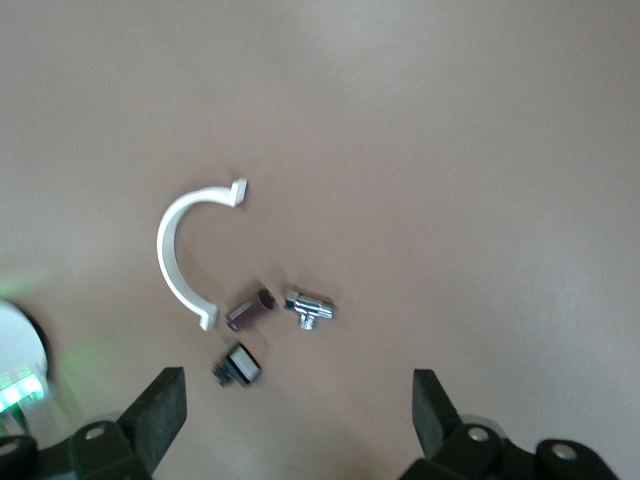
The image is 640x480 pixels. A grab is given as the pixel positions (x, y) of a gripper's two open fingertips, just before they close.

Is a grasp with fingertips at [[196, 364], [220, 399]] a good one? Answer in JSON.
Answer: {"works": false, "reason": "misses"}

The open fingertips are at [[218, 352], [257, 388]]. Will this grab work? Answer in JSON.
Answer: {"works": true}

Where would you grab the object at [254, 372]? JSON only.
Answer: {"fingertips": [[228, 345], [255, 381]]}

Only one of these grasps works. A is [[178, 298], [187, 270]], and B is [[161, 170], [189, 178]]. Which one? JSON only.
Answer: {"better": "A", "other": "misses"}

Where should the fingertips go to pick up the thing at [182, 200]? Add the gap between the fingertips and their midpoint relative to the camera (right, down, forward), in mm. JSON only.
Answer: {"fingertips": [[156, 231], [183, 238]], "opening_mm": 40, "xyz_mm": [-199, -12, 501]}

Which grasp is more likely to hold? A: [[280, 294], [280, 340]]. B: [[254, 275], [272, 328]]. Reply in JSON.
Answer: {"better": "B", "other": "slips"}

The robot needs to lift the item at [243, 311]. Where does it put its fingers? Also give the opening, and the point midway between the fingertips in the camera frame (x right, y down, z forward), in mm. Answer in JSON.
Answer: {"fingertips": [[241, 293], [261, 323]], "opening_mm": 46, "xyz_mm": [-92, 83, 499]}

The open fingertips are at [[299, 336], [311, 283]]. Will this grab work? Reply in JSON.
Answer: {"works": true}

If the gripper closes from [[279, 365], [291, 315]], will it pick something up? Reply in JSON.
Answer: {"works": false, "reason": "misses"}

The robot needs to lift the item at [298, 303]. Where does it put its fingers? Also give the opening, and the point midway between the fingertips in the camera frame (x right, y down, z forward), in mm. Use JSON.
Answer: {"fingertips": [[305, 332], [313, 290]], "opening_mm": 58, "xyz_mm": [-17, 84, 481]}

